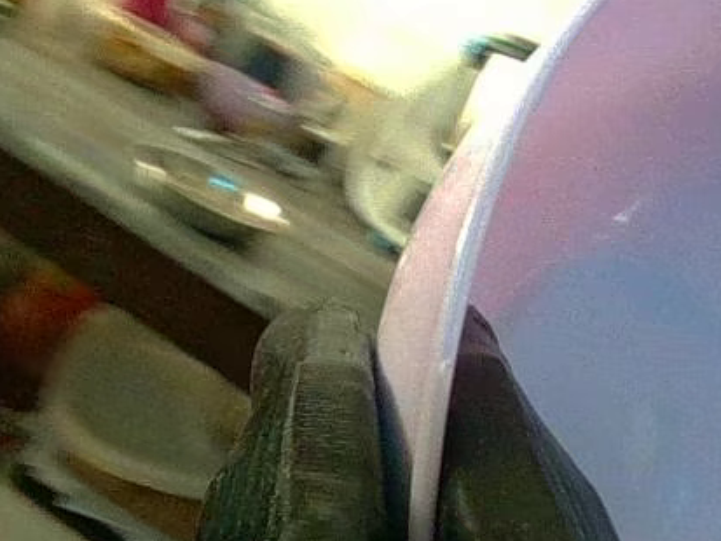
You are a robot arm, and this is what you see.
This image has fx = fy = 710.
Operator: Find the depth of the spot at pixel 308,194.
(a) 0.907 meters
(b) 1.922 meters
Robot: (a)
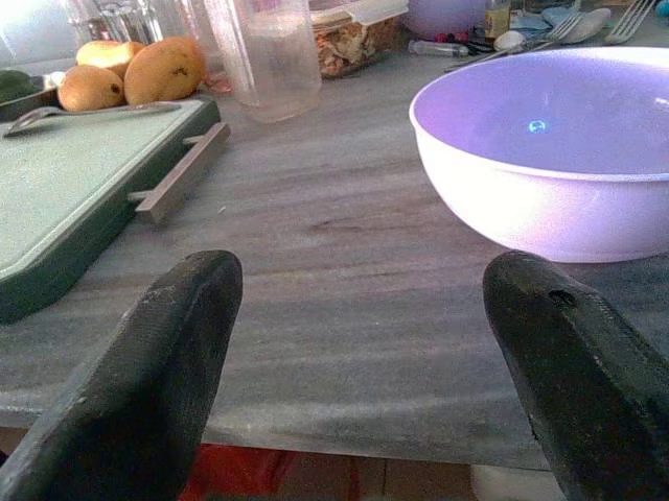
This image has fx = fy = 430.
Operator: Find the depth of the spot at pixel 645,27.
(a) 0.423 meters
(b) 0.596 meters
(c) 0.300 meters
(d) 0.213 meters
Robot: (a)
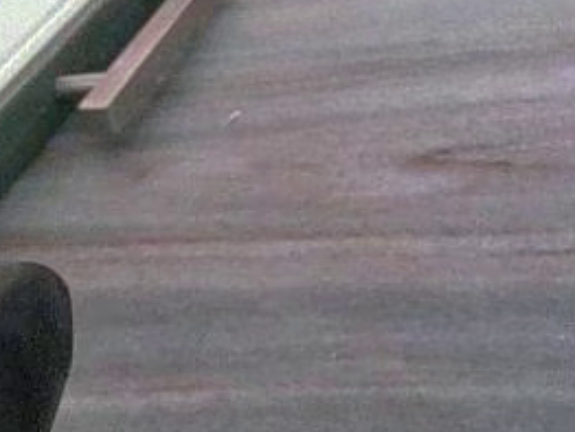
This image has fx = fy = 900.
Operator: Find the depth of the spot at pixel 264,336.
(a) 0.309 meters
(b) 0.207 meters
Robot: (b)
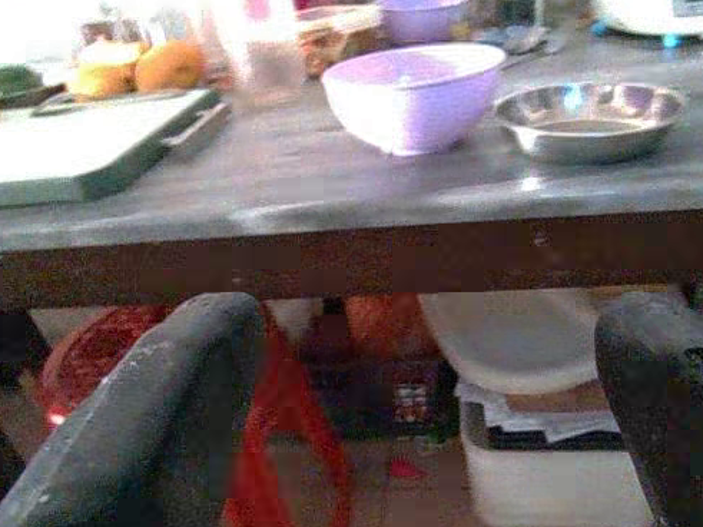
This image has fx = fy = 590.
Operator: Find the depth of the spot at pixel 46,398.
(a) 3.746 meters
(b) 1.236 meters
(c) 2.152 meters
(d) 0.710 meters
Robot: (d)
